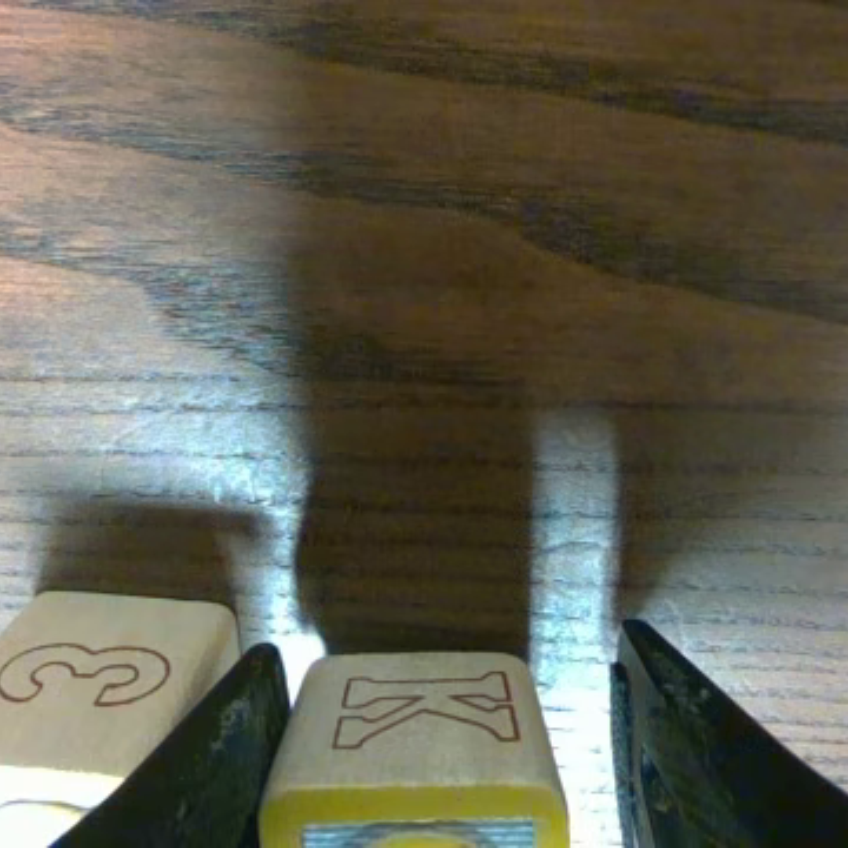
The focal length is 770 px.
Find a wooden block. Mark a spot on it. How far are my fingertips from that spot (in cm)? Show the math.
Where the fingertips would meet: pixel (428, 701), depth ~ 9.5 cm
Wooden block: pixel (415, 762), depth ~ 8.0 cm
Forward = object depth - fingertip depth = 8.0 - 9.5 = -1.5 cm
Right of the fingertips ~ -0.1 cm
Down from the fingertips ~ 0.1 cm
Straight-line distance = sqrt(forward**2 + right**2 + down**2) = sqrt((-1.5)**2 + (-0.1)**2 + 0.1**2) = 1.5 cm
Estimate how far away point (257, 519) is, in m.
0.101
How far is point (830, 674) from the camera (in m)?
0.104
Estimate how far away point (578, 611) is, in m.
0.102
